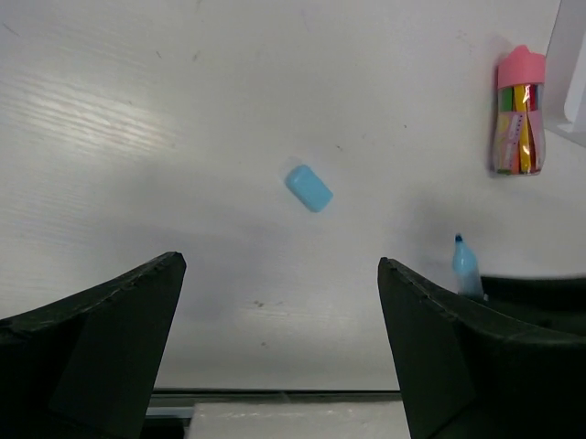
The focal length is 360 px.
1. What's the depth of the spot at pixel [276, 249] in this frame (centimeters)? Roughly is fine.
It's roughly 32 centimeters from the lens.
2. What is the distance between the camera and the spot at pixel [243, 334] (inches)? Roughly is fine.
13 inches or so.
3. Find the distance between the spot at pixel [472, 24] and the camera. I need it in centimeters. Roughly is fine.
The depth is 37 centimeters.
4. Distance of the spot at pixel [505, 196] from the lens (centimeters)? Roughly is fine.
About 42 centimeters from the camera.
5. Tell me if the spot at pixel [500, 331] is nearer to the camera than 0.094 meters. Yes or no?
Yes.
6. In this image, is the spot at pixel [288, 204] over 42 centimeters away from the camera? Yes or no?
No.
